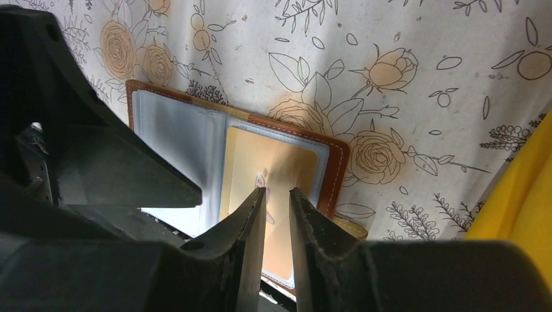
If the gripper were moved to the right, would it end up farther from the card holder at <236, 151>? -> Yes
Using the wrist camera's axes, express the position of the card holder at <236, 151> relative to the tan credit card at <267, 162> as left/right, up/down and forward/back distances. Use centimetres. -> 1.8 centimetres left; 0.7 centimetres up; 0.8 centimetres forward
